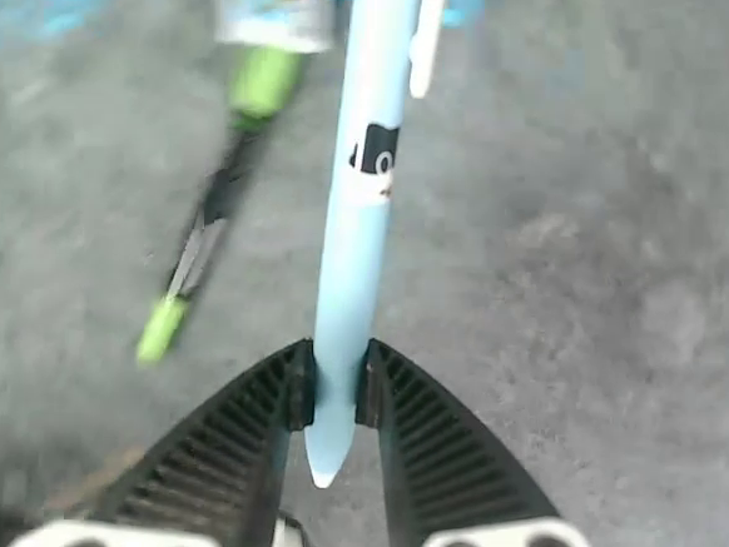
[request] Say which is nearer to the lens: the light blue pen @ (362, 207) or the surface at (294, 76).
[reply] light blue pen @ (362, 207)
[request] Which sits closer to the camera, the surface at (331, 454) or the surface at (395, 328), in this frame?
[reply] surface at (331, 454)
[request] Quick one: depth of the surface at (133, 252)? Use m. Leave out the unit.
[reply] 0.21
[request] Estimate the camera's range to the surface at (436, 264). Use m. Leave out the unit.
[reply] 0.21
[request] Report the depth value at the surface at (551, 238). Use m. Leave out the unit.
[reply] 0.21
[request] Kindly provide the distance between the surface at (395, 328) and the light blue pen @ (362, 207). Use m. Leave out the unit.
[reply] 0.11
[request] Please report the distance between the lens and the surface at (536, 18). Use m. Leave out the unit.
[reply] 0.19
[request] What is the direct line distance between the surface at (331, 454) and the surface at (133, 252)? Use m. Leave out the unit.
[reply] 0.12
